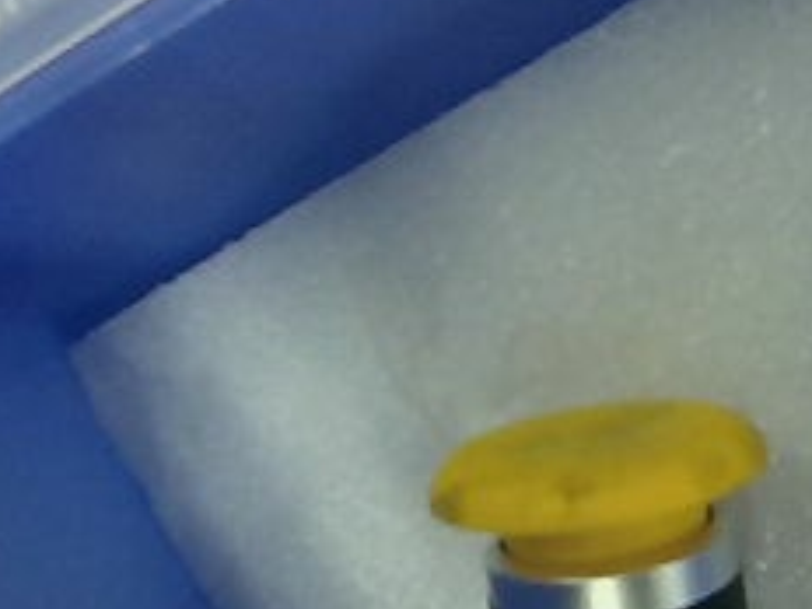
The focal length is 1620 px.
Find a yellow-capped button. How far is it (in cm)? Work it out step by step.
Pixel: (600, 488)
Edges: (436, 511), (762, 470)
Size in pixels = sqrt((762 - 436)^2 + (511 - 470)^2) = 329 px
Physical size ≈ 3.8 cm
Distance from the camera = focal length * physical size / size in pixels = 1620 * 3.8 / 329 = 18.7 cm
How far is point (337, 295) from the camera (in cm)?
20.9
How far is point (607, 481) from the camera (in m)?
0.178
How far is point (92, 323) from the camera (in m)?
0.212
